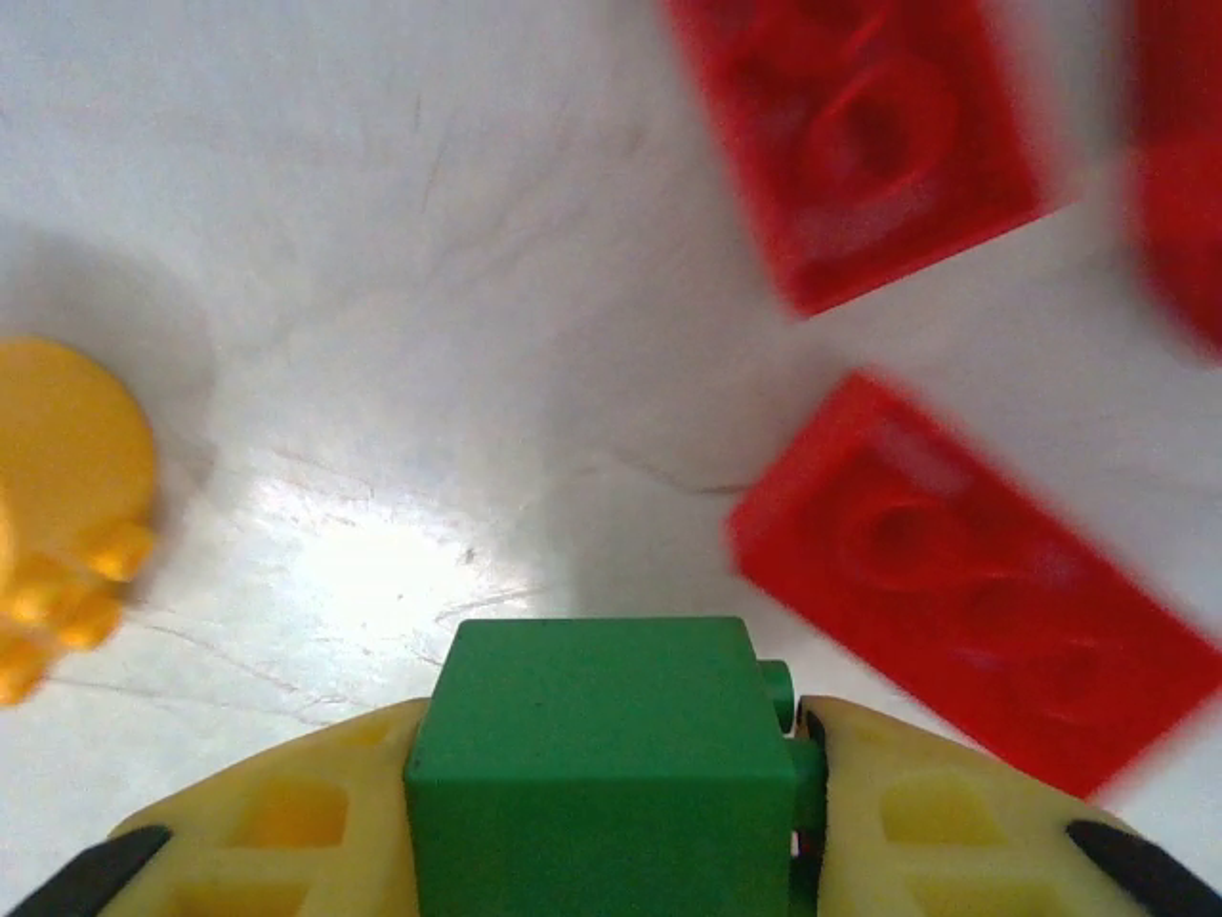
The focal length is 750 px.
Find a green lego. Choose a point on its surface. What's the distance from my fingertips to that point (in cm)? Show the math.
Where the fingertips would meet: at (614, 744), depth ≈ 9.3 cm
Green lego: at (604, 768), depth ≈ 7.3 cm
Ahead = object depth - fingertip depth = 7.3 - 9.3 = -2.0 cm
Right of the fingertips ≈ -0.1 cm
Down from the fingertips ≈ -0.5 cm
Distance = √(ahead² + right² + down²) = √((-2.0)² + (-0.1)² + (-0.5)²) = 2.1 cm
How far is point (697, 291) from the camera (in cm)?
11.2
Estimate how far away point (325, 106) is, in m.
0.108
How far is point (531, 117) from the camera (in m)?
0.107
